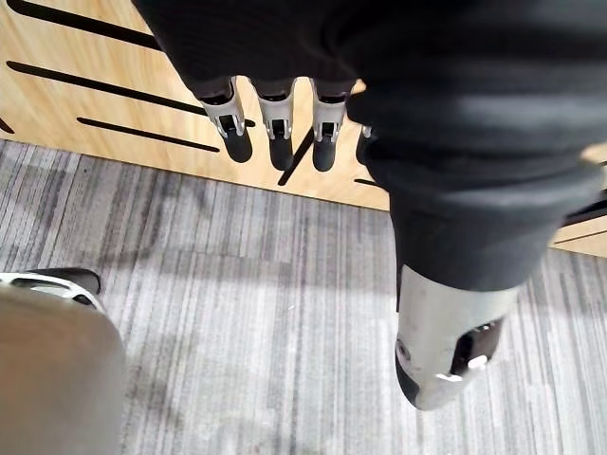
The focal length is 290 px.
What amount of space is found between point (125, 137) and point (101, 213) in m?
0.18

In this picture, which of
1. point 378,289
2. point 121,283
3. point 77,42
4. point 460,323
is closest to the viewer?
point 460,323

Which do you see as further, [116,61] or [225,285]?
[225,285]

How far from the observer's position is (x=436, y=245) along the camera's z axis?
7.0cm

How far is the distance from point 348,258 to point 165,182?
424mm

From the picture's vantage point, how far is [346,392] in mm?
599

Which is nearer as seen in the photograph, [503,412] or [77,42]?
[77,42]

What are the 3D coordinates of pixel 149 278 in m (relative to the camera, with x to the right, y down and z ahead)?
(-0.302, 0.078, 0.536)

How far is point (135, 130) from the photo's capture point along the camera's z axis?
420mm

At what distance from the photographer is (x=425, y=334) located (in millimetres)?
89

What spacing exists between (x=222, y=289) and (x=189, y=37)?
0.54m

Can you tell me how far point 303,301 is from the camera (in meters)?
0.61

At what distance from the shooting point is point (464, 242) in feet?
0.22

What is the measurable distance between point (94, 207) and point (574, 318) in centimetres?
126.6

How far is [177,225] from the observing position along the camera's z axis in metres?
0.57

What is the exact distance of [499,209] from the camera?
0.06 metres

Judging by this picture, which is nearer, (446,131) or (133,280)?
(446,131)

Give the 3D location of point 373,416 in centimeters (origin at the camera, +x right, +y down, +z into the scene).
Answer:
(13.0, 37.9, 60.4)

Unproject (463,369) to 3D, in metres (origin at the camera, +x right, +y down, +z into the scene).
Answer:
(0.047, 0.041, 0.089)

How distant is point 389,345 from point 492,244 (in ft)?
2.13

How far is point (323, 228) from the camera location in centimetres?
66.5

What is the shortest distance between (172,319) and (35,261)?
0.802ft

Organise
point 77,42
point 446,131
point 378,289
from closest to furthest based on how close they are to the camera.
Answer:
point 446,131 → point 77,42 → point 378,289
